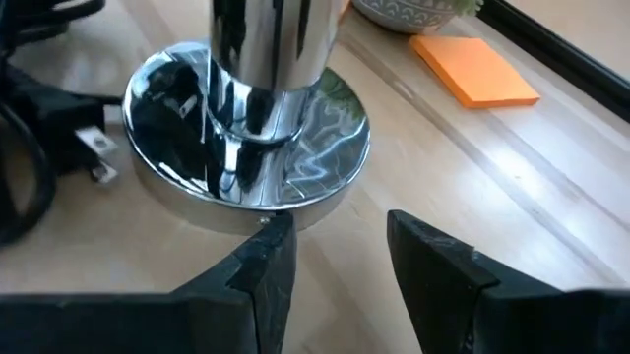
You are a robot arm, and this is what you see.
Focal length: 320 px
Can you tell how far the plug at [59, 147] is from the camera?
=> ~107mm
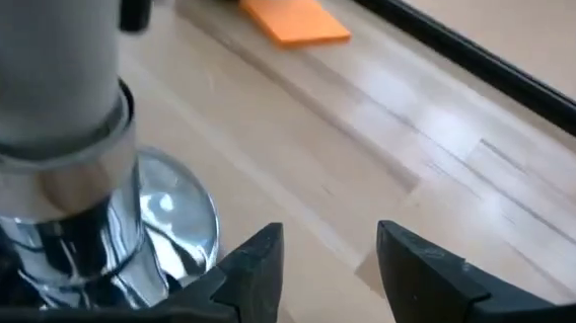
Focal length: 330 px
Can you tell how far the socket at [77, 247] is from the camera?
=> ~92mm
